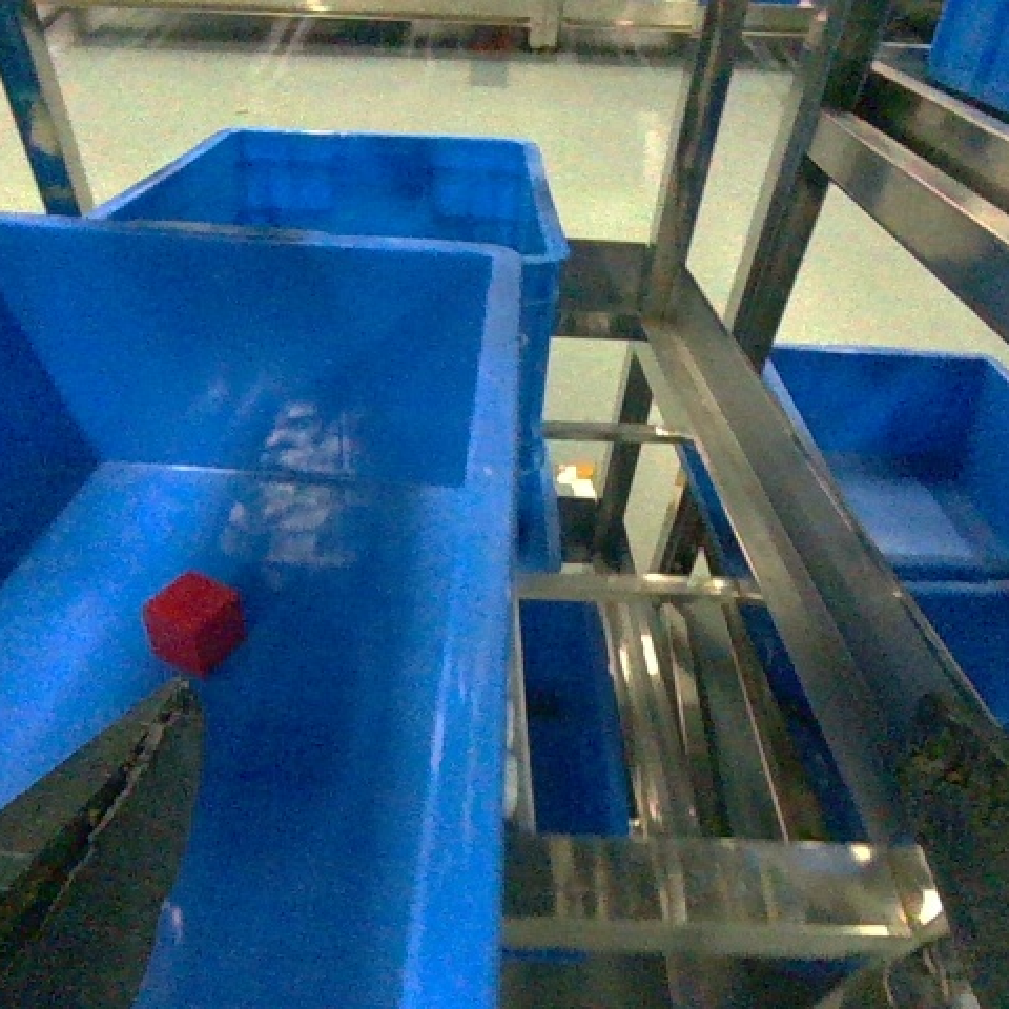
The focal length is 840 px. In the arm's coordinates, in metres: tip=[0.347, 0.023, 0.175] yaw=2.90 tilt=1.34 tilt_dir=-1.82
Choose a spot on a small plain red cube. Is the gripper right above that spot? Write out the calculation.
Small plain red cube: at (194, 619)
Spot straight below the gripper: (510, 976)
Gap right in the image ~ -0.148 m
Gap up in the image ~ 0.216 m
Image right, in the arm's axes = (cos(yaw), sin(yaw)) = (cos(2.90), sin(2.90)) = (-0.971, 0.239)
Image up, in the arm's axes = (-sin(yaw), cos(yaw)) = (-0.239, -0.971)
Move = gap right * image right + gap up * image up = -0.148 * (-0.971, 0.239) + 0.216 * (-0.239, -0.971) = (0.092, -0.245) m
Goal = tip + move = (0.347, 0.023) + (0.092, -0.245) = (0.439, -0.222) m
Distance to move = sqrt(0.092**2 + (-0.245)**2) = 0.262 m
Lined up (within 0.02 m)? 0.262 >= 0.02, so no
